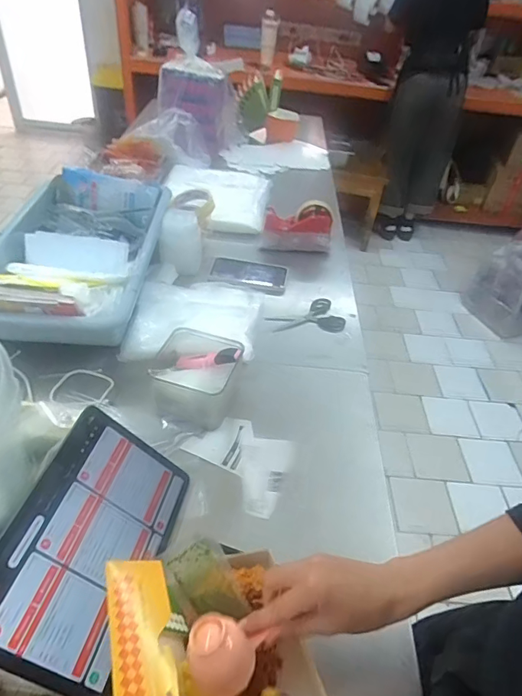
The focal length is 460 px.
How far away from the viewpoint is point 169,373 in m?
0.679

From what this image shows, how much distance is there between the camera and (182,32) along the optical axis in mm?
1536

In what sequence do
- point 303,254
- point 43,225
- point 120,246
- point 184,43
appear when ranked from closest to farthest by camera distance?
1. point 120,246
2. point 43,225
3. point 303,254
4. point 184,43

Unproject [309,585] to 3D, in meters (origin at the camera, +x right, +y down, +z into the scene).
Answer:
(0.041, 0.200, 0.385)

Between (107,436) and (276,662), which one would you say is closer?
(276,662)

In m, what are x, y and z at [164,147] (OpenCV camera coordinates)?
(-0.281, -0.584, 1.336)

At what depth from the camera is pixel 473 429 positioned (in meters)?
1.848

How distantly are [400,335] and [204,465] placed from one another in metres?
1.795

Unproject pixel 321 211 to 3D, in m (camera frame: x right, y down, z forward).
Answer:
(0.140, -0.316, 1.059)

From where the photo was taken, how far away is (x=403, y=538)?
4.735 ft

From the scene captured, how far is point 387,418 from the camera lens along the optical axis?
1.831 m

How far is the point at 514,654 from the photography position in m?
0.318

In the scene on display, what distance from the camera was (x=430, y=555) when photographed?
408 millimetres

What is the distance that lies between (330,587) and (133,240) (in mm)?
788

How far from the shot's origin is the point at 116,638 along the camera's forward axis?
342 mm

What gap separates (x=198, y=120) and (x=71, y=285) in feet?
2.982

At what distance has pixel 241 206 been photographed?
4.541ft

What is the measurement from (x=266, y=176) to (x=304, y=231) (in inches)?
17.97

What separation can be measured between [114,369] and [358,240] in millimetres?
2384

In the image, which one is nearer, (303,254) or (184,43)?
(303,254)

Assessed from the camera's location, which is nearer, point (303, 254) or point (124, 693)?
point (124, 693)

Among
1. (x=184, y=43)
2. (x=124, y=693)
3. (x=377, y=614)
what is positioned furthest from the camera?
(x=184, y=43)

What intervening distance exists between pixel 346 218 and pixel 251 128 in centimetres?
117.1
